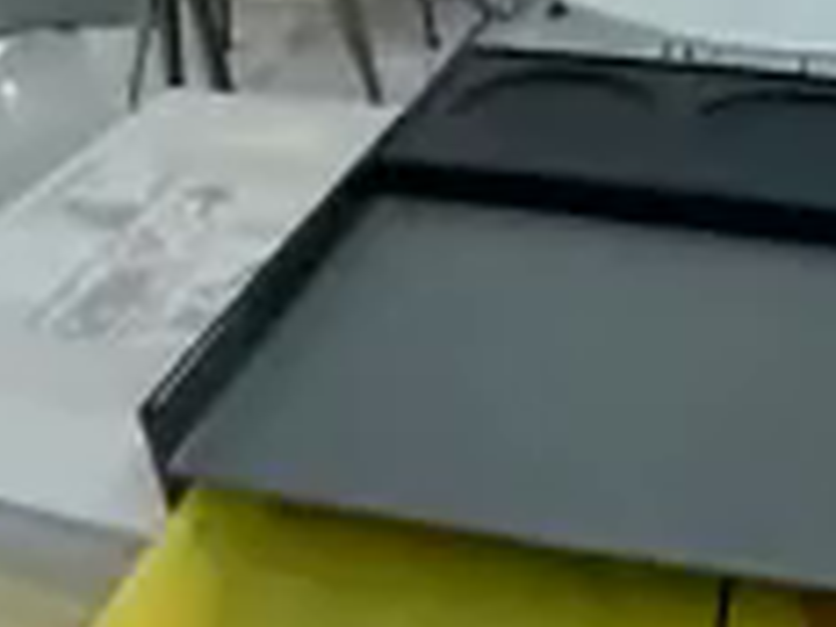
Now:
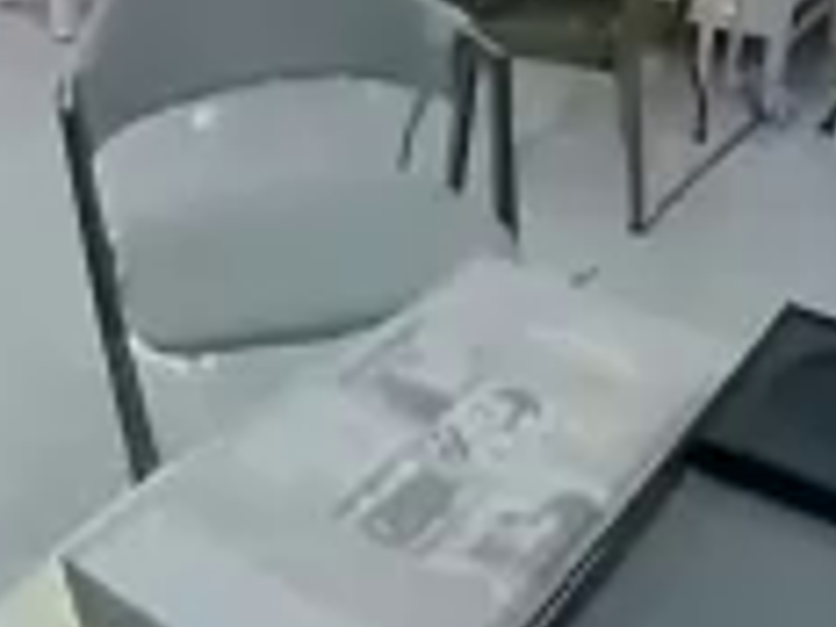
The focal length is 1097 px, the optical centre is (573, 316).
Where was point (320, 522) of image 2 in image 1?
[12, 335]
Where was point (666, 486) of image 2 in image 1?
[351, 206]
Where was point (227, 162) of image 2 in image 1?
out of view
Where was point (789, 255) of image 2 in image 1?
hidden
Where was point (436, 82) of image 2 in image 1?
[143, 15]
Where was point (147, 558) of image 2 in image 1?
out of view
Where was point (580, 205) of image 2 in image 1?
hidden
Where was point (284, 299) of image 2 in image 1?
hidden
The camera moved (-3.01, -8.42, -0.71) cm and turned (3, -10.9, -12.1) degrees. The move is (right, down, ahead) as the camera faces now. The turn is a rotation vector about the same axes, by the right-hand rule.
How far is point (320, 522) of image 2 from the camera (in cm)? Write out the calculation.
In image 1: (12, 335)
Lens distortion: too large to triangulate
Depth ≈ 39.9 cm
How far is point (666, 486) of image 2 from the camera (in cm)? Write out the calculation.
In image 1: (351, 206)
Lens distortion: small
Without the rotation = (351, 206) rotated by (-3, 10.9, 12.1) degrees = (583, 244)
Shift in y = 244 − 486 = -242 px
Pixels from centre = 244 − 316 = -72 px
Depth = (focal length × move down − pixels from centre × move ahead) ÷ shift = (1097 × (-8.42) − (-72) × (-0.71)) ÷ (-242) = (-9236.74 − 51.12) ÷ (-242) = -9287.86 ÷ (-242) = 38.4 cm
